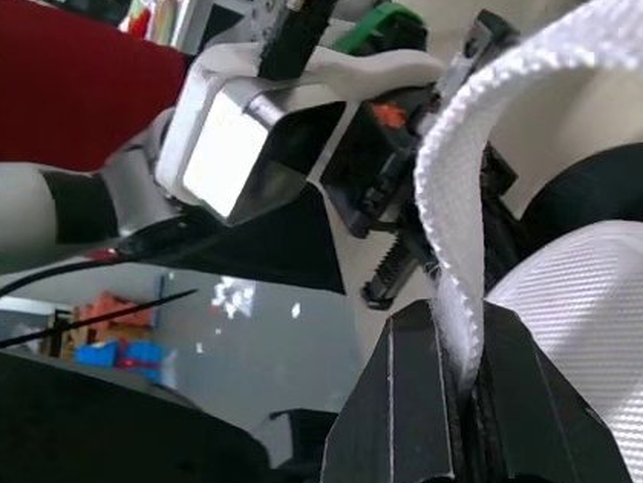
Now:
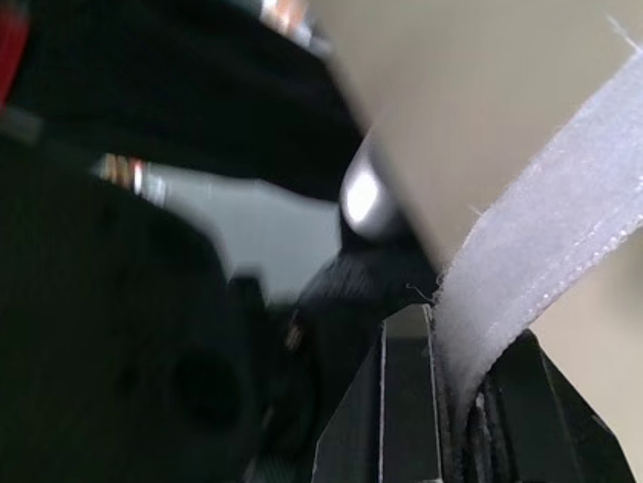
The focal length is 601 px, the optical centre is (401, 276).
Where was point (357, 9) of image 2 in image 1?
[364, 318]
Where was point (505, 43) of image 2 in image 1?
hidden
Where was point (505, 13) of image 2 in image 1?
hidden
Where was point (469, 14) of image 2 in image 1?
hidden
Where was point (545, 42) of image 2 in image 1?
hidden
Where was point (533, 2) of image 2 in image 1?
hidden
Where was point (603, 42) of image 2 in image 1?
hidden
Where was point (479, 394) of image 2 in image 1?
on the gripper
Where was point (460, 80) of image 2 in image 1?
hidden
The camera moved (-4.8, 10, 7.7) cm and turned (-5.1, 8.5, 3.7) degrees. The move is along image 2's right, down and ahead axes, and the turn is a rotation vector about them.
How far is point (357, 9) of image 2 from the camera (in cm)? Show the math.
Same point in image 1: (364, 318)
Lens distortion: small
Corrected for the turn = (364, 318) rotated by (5.1, -8.5, -3.7) degrees = (274, 270)
Disparity in y = 270 - 9 = 261 px
Pixels from centre = 270 - 276 = -6 px
Depth = (focal length * move down - pixels from centre * move ahead) / disparity = (601 * 10 - (-6) * 7.7) / 261 = (6010 - (-46.2)) / 261 = 6056.2 / 261 = 23.2 cm
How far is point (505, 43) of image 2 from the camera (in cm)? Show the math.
Same point in image 1: hidden, so can't triangulate
Estimated depth ≈ 17.4 cm
